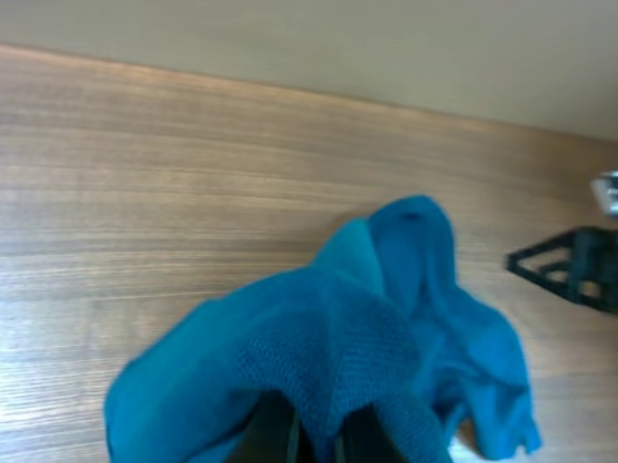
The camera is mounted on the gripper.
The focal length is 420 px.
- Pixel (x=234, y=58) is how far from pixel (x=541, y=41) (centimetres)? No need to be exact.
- Looks like 38 cm.
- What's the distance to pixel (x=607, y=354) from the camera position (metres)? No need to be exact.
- Roughly 0.55 m.
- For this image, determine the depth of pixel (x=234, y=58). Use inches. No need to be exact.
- I'd estimate 20 in.
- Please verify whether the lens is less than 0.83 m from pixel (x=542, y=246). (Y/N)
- Y
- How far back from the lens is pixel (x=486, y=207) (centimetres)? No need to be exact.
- Pixel (x=486, y=207) sits about 58 cm away.
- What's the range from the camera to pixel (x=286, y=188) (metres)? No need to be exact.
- Approximately 0.50 m.
